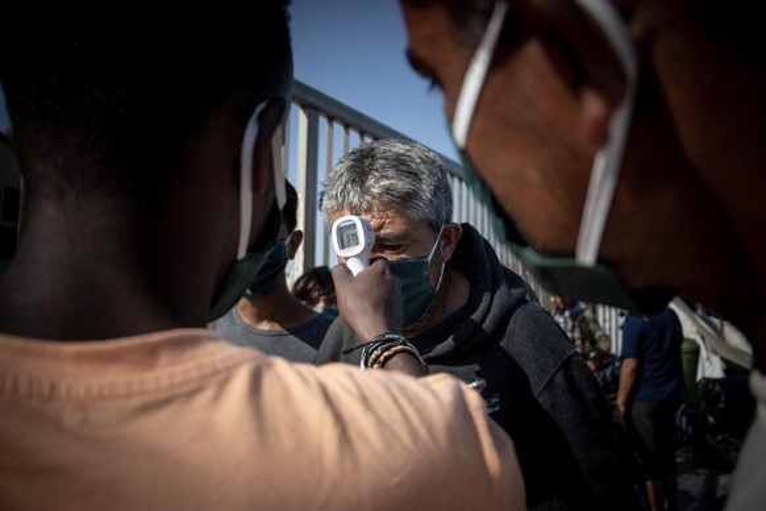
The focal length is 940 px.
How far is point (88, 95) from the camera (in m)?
0.650
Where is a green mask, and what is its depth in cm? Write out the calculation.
Location: (416, 285)
Endpoints: (409, 325), (442, 225)
Size in the image = √((442 − 409)² + (325 − 225)²) = 105 px
True size ≈ 12.9 cm
Depth = focal length × true size ÷ size in the image = 940 × 12.9 ÷ 105 = 115.5 cm
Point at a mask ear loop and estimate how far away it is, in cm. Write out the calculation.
Location: (249, 177)
Endpoints: (240, 260), (266, 102)
Size in the image = √((266 − 240)² + (260 − 102)²) = 160 px
True size ≈ 12.0 cm
Depth = focal length × true size ÷ size in the image = 940 × 12.0 ÷ 160 = 70.5 cm
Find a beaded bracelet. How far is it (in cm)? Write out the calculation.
Location: (387, 350)
Endpoints: (362, 353), (416, 348)
Size in the image = √((416 − 362)² + (353 − 348)²) = 54 px
True size ≈ 5.6 cm
Depth = focal length × true size ÷ size in the image = 940 × 5.6 ÷ 54 = 97.5 cm
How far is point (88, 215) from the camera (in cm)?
65.3
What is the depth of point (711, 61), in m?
0.584
